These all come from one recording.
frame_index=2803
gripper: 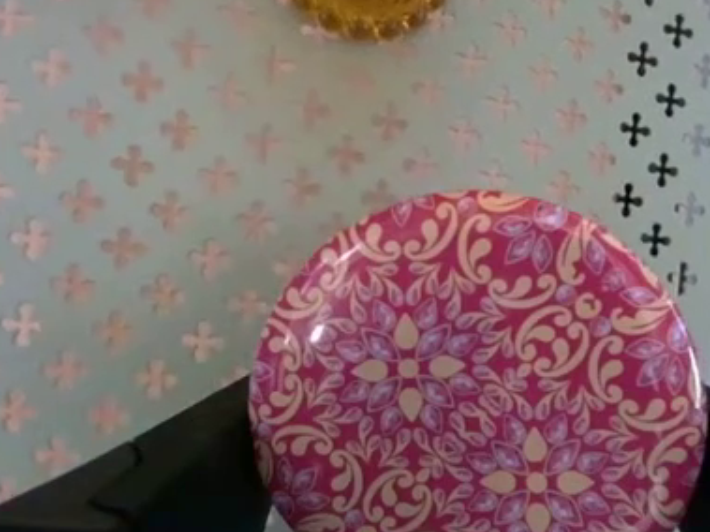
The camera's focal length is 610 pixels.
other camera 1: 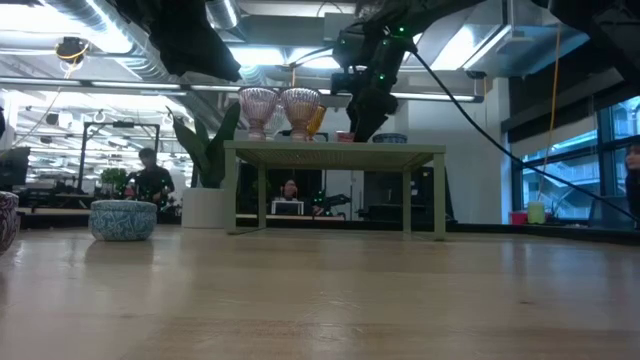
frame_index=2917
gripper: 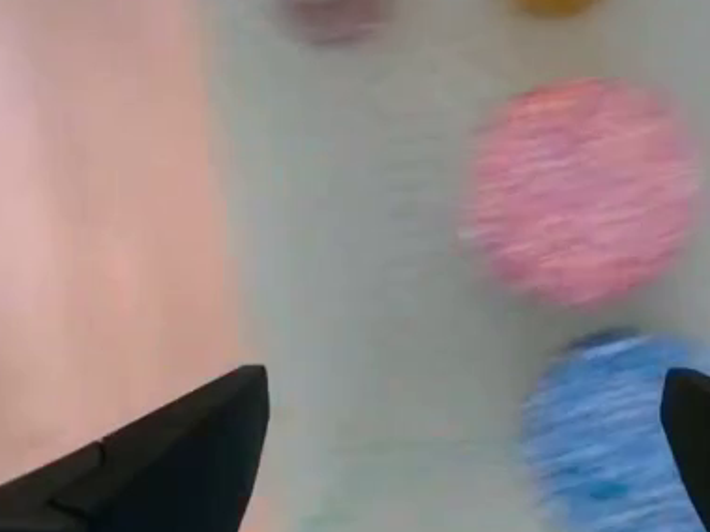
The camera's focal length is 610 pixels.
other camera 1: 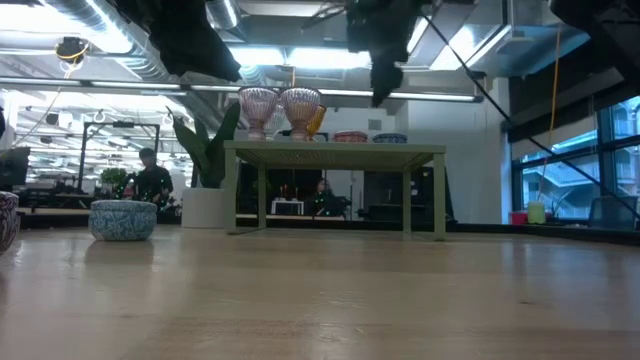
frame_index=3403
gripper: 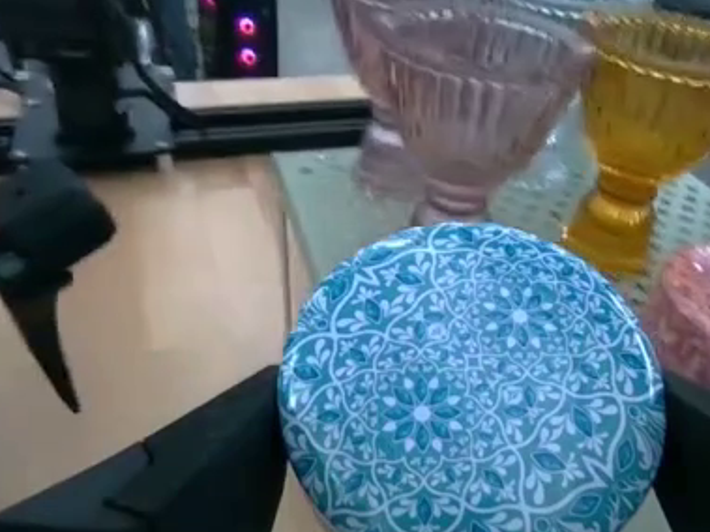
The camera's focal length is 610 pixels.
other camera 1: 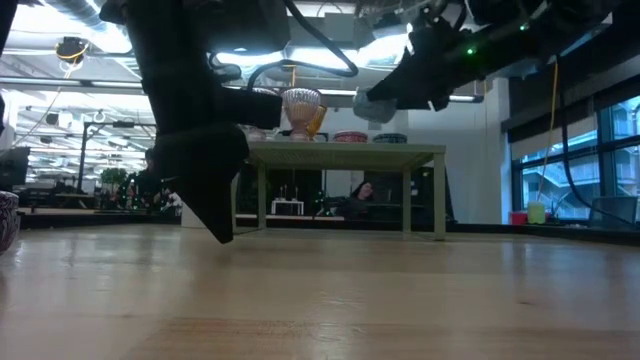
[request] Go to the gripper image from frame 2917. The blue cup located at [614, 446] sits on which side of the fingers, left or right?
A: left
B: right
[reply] B: right
